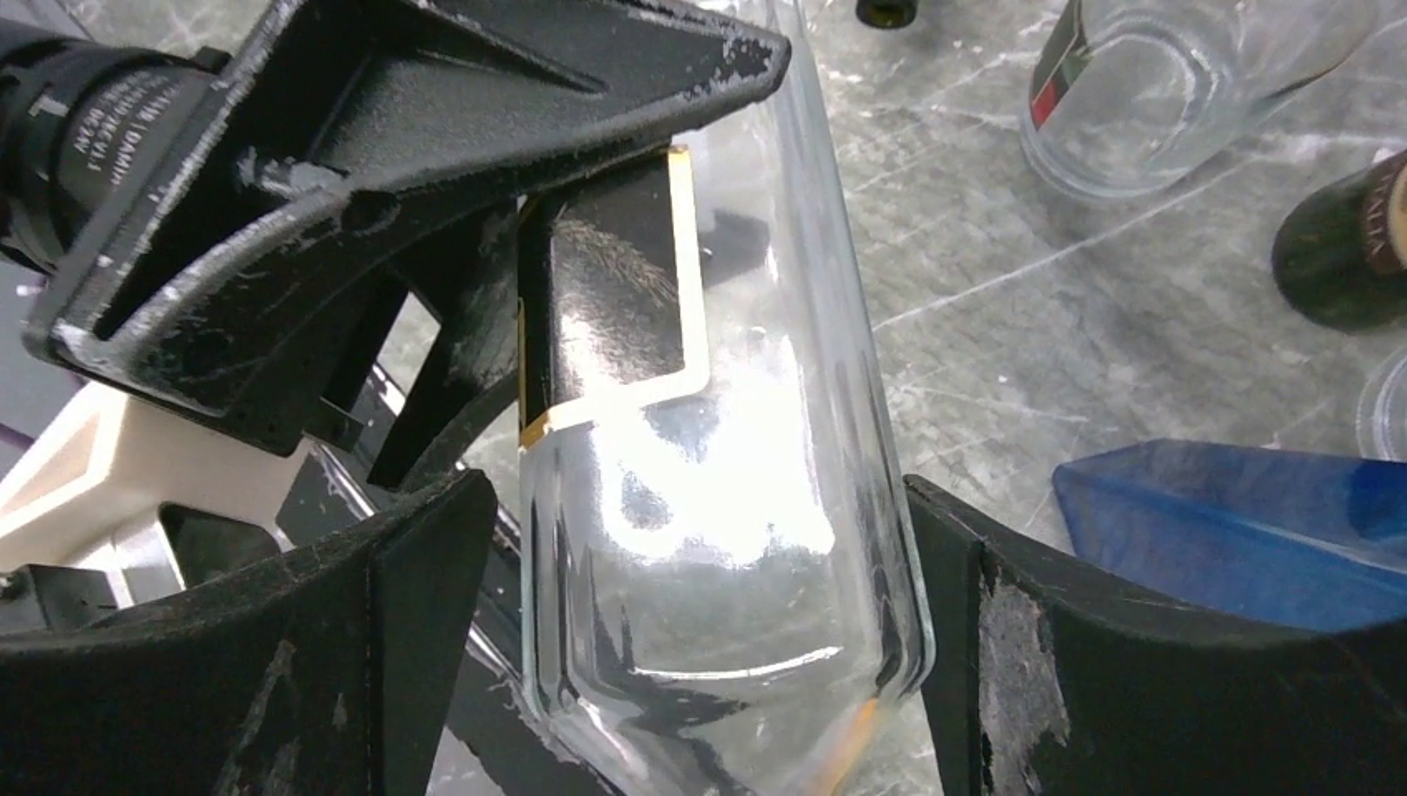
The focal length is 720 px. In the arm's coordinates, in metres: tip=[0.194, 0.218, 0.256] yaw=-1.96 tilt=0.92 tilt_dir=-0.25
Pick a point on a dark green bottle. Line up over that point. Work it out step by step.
Dark green bottle: pixel (1341, 241)
Where the gripper would land: (688, 485)
Error right in the picture ≈ 0.234 m
Error up in the picture ≈ 0.087 m
Picture right, in the arm's axes = (cos(yaw), sin(yaw)) = (cos(-1.96), sin(-1.96)) = (-0.379, -0.925)
Picture up, in the arm's axes = (-sin(yaw), cos(yaw)) = (0.925, -0.379)
Move = error right × picture right + error up × picture up = 0.234 × (-0.379, -0.925) + 0.087 × (0.925, -0.379) = (-0.008, -0.249) m
New position = tip + move = (0.194, 0.218) + (-0.008, -0.249) = (0.186, -0.031) m
Length of the move = √((-0.008)² + (-0.249)²) = 0.249 m
Lined up before the move (within 0.02 m)? 0.249 ≥ 0.02, so no
